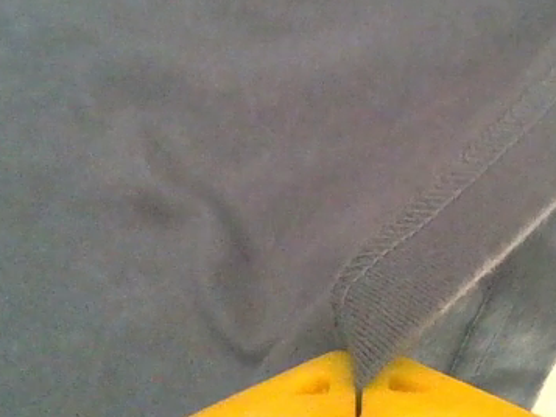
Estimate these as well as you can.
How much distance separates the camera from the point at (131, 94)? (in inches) 6.8 inches.
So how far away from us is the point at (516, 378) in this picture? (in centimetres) 15.0 centimetres.
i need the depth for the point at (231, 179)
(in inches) 6.5 inches.
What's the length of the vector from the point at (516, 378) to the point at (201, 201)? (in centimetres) 9.2 centimetres.
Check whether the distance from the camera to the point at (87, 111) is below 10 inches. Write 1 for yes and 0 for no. 1
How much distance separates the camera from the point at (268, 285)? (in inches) 6.2 inches.
